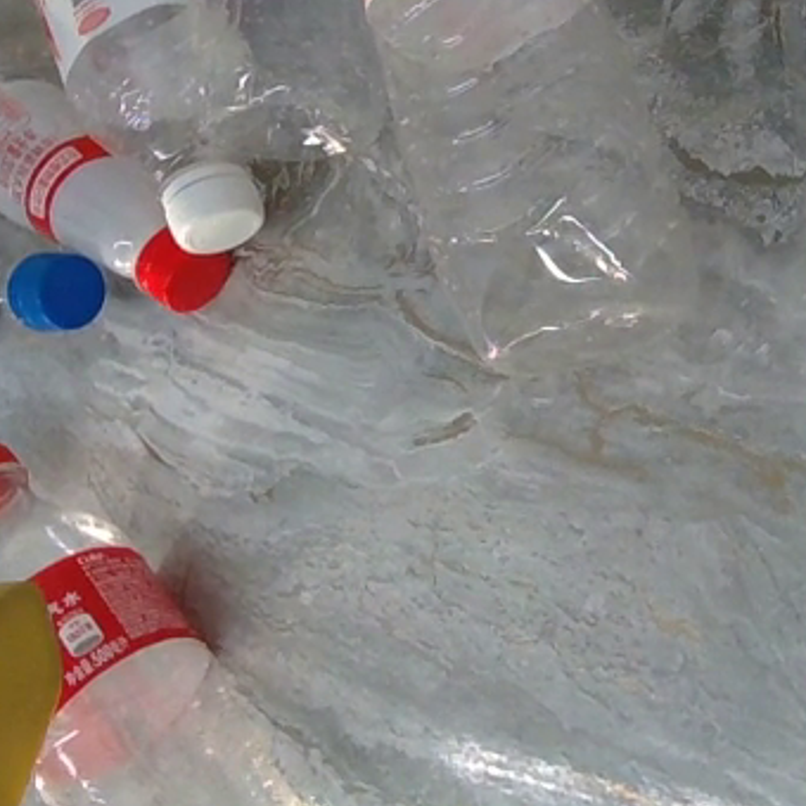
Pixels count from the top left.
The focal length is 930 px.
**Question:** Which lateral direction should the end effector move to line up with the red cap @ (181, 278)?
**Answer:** left

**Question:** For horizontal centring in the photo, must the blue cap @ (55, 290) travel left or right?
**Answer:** right

